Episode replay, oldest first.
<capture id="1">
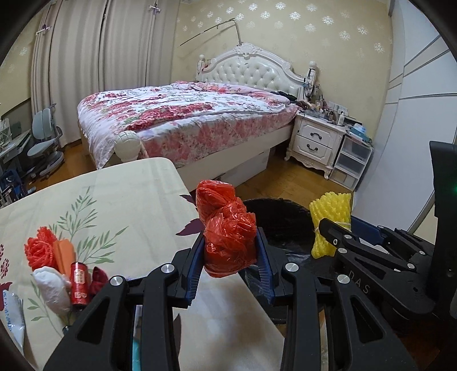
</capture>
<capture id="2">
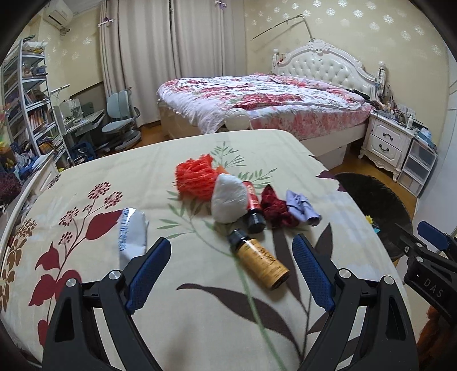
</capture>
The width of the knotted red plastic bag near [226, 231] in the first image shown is 33 millimeters.
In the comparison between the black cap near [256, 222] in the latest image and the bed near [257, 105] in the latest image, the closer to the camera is the black cap.
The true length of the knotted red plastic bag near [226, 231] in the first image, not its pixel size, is 64 millimeters.
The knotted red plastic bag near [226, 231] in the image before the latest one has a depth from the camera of 102 millimeters.
